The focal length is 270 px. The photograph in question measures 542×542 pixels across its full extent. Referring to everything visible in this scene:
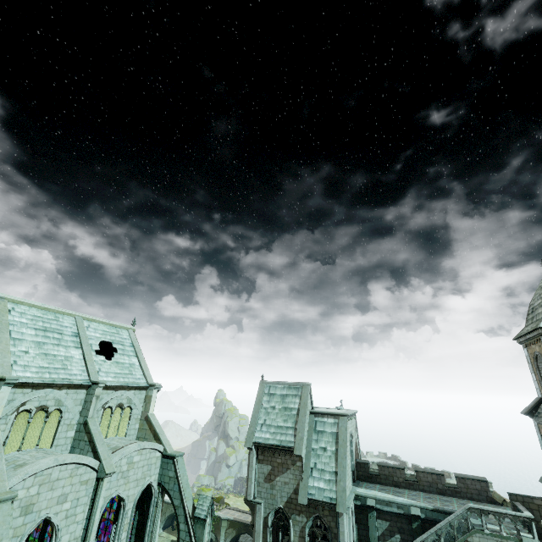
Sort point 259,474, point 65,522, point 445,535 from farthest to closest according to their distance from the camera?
point 259,474 > point 445,535 > point 65,522

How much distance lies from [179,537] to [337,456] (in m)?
13.3

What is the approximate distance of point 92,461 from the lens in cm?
1758

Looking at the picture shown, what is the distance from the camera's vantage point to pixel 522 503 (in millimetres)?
19438

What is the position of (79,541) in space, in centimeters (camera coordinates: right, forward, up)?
(-1163, 1644, -1641)

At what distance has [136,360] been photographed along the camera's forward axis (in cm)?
2758

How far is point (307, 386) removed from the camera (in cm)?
2695

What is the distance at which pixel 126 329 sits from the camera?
29859 millimetres

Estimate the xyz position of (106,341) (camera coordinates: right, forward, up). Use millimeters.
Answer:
(-17655, 29047, -7579)

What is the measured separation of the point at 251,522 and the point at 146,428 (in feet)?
39.6

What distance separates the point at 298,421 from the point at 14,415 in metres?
20.7

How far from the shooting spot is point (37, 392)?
18.2 m

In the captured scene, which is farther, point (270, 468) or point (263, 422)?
point (263, 422)

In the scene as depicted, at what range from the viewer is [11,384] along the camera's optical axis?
16.3m

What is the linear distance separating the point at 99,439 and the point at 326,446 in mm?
18023

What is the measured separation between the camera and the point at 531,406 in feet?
73.8

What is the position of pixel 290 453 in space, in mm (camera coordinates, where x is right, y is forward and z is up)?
(1669, 23734, -15984)

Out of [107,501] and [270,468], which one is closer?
[107,501]

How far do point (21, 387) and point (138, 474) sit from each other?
10.4 m

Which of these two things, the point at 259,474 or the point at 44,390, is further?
the point at 259,474

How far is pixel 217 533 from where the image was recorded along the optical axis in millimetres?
45812

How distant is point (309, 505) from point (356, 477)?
716 cm

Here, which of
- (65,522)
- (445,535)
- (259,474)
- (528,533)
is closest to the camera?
(65,522)
